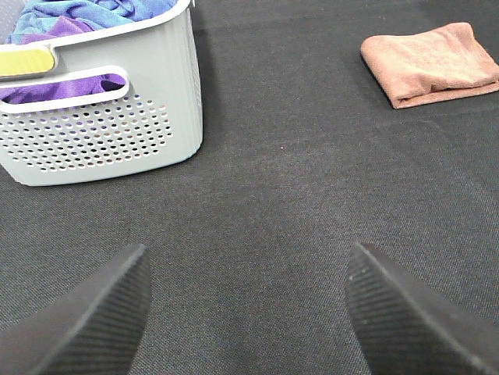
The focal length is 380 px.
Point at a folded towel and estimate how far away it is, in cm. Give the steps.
Location: (433, 64)
Opposite edges: (373, 74), (489, 55)
Apparent size = sqrt((489 - 373)^2 + (74 - 55)^2) = 118 px
Real size: about 17.1 cm
Depth = focal length * real size / apparent size = 380 * 17.1 / 118 = 55.1 cm
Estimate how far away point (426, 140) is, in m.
0.487
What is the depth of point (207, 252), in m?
0.398
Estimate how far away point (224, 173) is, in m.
0.465
